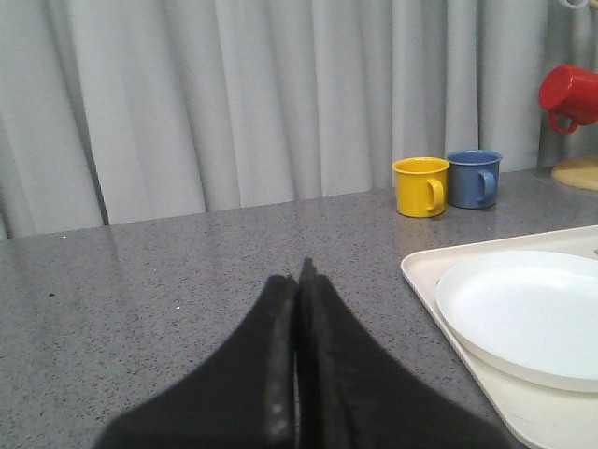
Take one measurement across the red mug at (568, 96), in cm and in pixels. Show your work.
Real size: about 10.2 cm
Endpoints: (568, 65), (568, 133)
Apparent size = 133 - 65 = 68 px
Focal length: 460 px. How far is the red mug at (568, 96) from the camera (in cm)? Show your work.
Depth = focal length * real size / apparent size = 460 * 10.2 / 68 = 69.0 cm
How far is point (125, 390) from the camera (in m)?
0.373
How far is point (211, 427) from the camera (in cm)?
5.7
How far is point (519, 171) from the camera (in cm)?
80.2
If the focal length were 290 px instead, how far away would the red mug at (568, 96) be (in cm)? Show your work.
Depth = focal length * real size / apparent size = 290 * 10.2 / 68 = 43.5 cm
